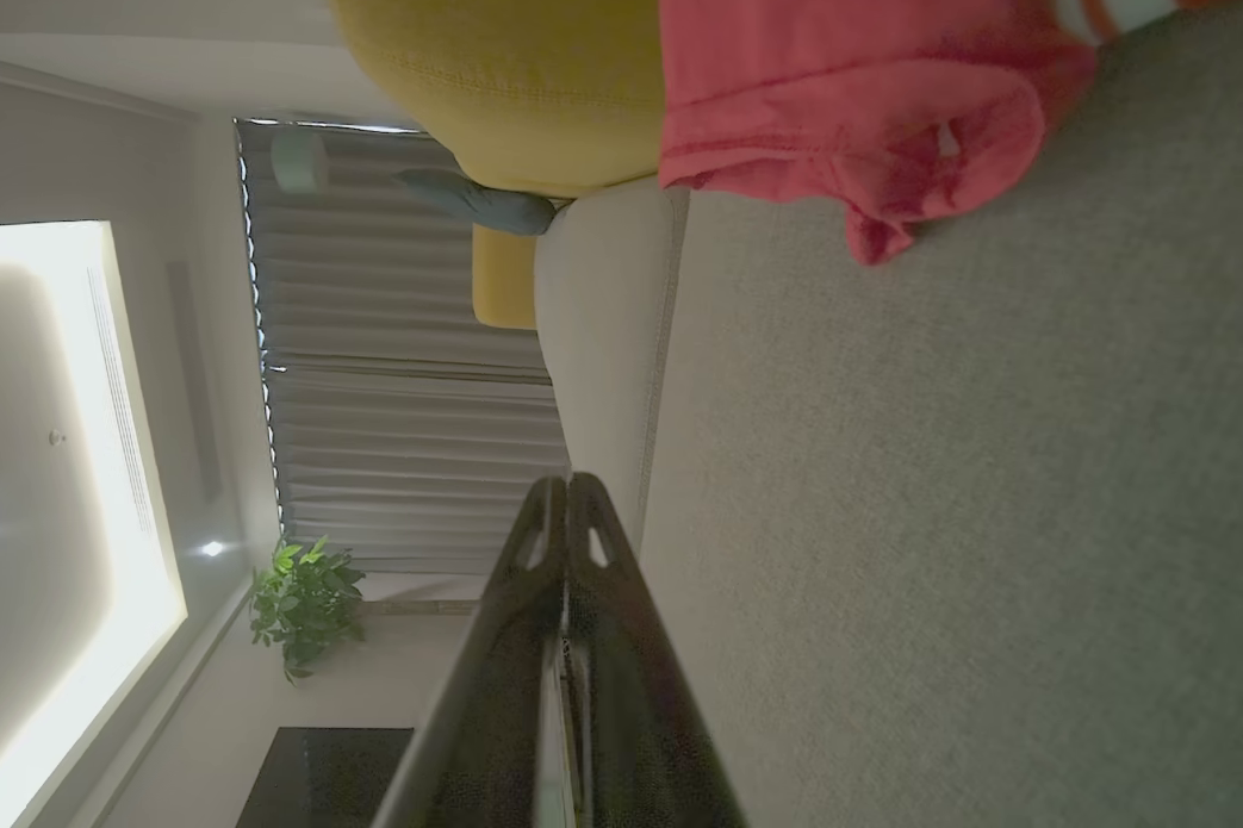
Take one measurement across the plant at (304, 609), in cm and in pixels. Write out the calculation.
True span ≈ 60.1 cm
Edges: (252, 609), (355, 609)
Apparent span = 355 - 252 = 103 px
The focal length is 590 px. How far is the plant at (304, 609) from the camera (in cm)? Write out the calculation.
Depth = focal length · true span / apparent span = 590 · 60.1 / 103 = 344.3 cm
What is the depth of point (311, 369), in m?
3.868
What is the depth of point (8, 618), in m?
2.377
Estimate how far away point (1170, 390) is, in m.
0.106
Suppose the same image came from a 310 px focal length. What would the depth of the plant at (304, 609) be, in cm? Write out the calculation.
Depth = focal length · true span / apparent span = 310 · 60.1 / 103 = 180.9 cm
